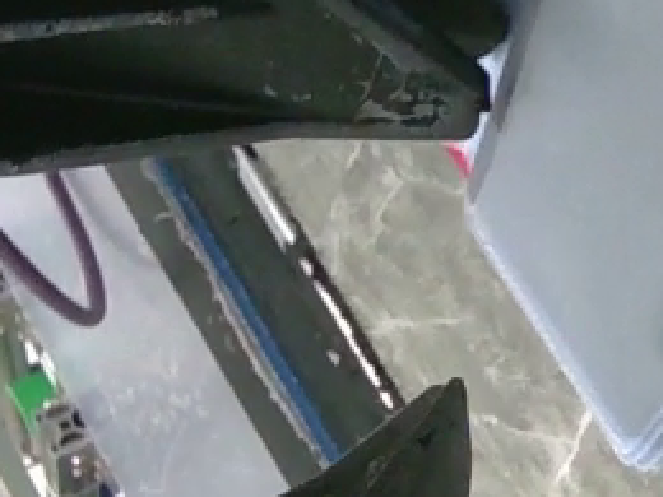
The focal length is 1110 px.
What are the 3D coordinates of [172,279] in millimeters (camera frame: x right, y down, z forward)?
(-54, 11, 426)

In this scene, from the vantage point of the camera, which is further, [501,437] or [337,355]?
[337,355]

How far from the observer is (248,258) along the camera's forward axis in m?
0.356

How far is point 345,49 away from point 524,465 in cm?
11.8

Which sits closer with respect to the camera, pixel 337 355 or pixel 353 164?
pixel 353 164

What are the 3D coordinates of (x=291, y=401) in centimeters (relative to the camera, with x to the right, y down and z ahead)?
(-1.1, 4.8, 35.9)

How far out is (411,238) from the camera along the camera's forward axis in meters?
0.250

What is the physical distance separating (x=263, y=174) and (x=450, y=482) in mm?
195

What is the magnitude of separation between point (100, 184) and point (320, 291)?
18.1 cm

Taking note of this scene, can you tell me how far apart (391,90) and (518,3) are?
23mm

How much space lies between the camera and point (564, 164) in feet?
0.531

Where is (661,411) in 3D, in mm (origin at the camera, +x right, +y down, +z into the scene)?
(49, 25, 161)

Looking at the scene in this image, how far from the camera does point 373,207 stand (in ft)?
0.858

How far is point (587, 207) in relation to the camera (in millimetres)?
160

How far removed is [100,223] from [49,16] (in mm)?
346

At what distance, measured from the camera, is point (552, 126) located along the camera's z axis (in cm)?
16.1

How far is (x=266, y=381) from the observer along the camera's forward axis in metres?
0.371

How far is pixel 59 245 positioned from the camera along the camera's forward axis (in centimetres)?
60.5

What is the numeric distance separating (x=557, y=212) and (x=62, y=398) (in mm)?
699

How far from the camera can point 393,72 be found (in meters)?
0.164
